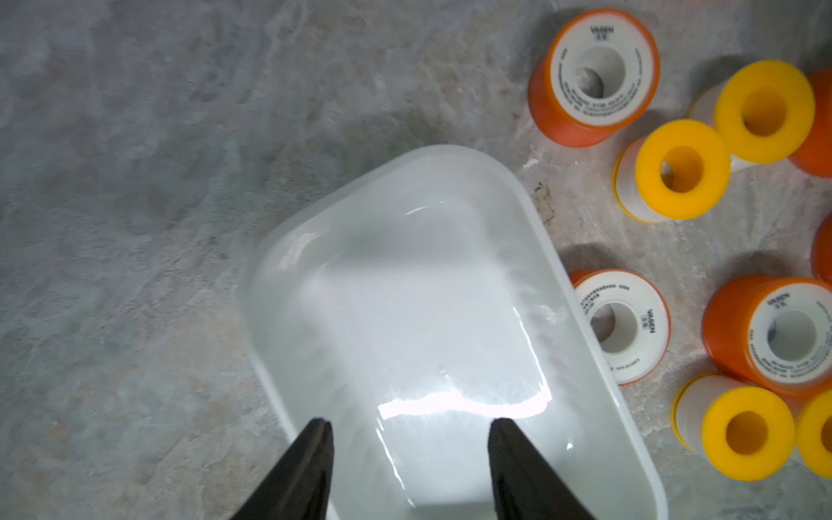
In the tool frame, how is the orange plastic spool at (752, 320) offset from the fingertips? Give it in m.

right: 0.217 m, down: 0.025 m, forward: 0.087 m

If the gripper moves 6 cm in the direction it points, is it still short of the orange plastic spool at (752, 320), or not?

yes

